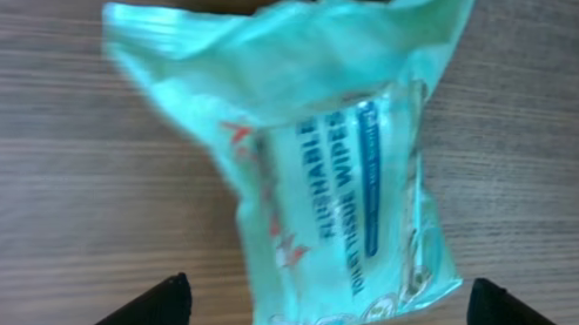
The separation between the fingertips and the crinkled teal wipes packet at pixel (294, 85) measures 5 cm.
